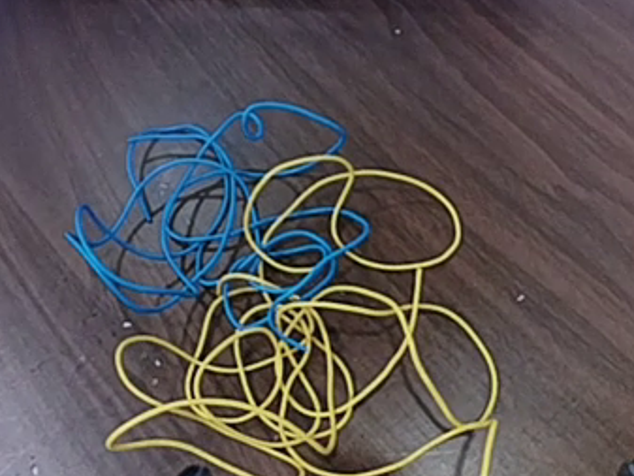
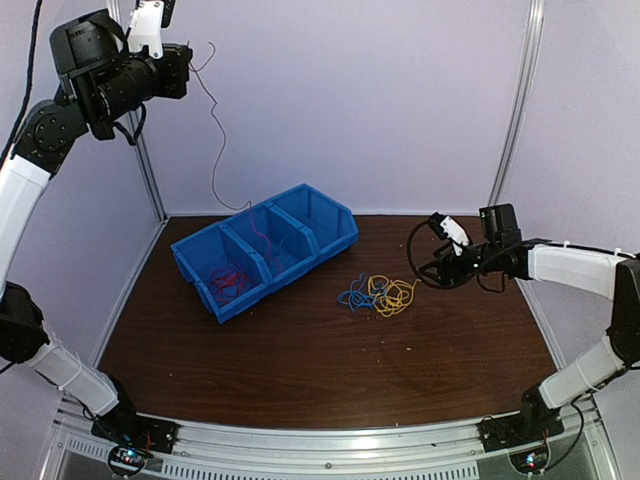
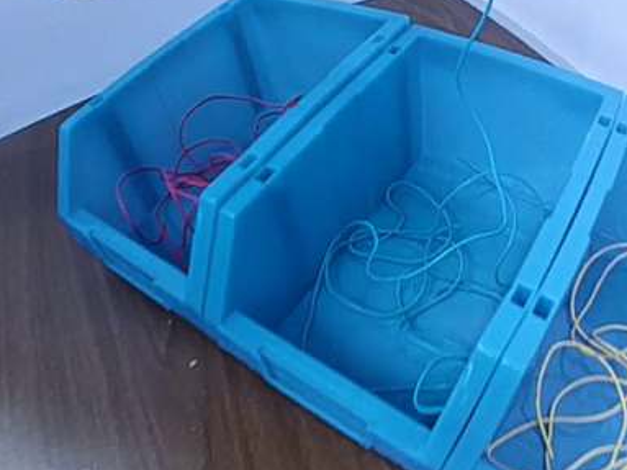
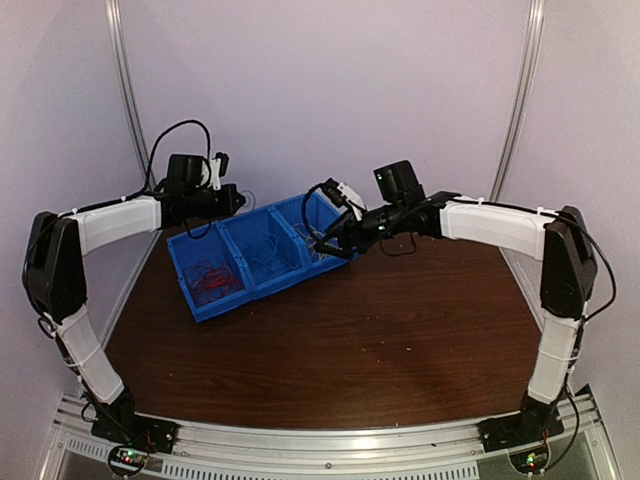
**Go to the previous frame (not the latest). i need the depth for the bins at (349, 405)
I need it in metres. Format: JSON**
{"result_m": 0.262}

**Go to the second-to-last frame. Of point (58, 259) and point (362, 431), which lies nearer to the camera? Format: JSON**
{"result": "point (362, 431)"}

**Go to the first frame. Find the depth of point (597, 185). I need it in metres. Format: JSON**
{"result_m": 0.262}

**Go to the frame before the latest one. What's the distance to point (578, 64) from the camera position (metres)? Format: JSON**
{"result_m": 0.521}

